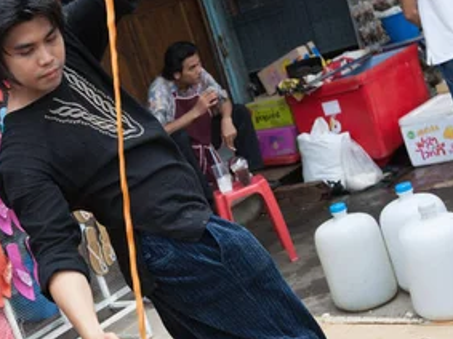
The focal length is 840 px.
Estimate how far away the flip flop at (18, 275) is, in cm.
479.3
